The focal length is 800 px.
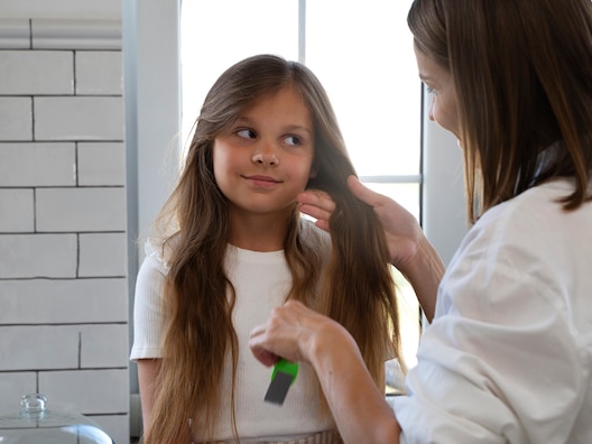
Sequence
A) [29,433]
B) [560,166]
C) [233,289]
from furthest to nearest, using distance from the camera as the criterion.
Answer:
[233,289], [29,433], [560,166]

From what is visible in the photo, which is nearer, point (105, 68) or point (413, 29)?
point (413, 29)

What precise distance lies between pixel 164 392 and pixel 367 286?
0.41 meters

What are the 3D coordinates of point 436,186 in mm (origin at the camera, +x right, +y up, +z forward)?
(310, 78, 1773)

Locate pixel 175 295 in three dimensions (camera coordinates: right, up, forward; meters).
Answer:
(-0.21, -0.13, 1.38)

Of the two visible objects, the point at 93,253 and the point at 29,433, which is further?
the point at 93,253

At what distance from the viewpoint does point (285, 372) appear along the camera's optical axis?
0.99 meters

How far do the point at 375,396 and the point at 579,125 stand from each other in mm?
375

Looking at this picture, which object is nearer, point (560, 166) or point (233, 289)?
point (560, 166)

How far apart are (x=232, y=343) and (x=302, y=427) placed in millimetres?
185

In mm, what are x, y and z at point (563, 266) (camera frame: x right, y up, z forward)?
(265, -44, 801)

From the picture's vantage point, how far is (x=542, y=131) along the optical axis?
35.8 inches

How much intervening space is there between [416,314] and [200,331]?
620 millimetres

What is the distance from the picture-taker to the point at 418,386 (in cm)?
84

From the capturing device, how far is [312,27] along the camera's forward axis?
1.72 metres

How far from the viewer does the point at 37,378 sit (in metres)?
1.49

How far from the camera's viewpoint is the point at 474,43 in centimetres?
90

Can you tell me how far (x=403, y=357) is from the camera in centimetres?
152

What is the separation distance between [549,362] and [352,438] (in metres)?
0.24

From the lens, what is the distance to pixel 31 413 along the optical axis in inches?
48.5

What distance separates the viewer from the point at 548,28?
2.90ft

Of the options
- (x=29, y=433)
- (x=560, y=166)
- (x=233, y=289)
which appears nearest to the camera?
(x=560, y=166)

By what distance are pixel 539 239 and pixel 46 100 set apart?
1.01 m
